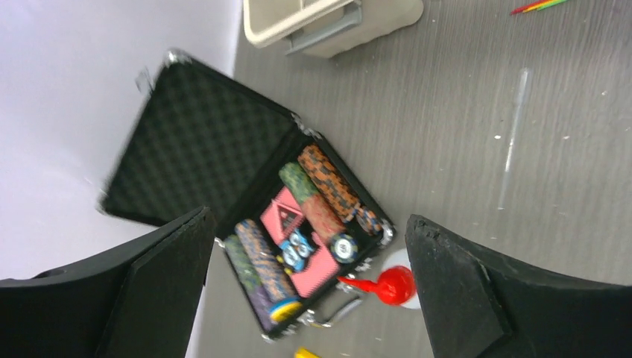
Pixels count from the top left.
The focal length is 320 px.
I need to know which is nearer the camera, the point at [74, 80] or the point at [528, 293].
point at [528, 293]
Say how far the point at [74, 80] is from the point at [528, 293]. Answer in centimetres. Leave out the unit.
62.0
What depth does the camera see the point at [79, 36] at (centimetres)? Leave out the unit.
48.7
